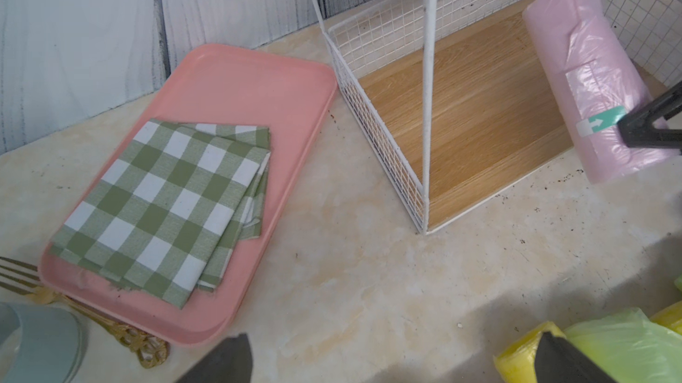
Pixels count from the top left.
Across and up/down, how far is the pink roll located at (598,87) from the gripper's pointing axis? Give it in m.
right by 0.140 metres and up by 0.041 metres
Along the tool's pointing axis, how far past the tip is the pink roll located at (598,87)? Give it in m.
0.143 metres
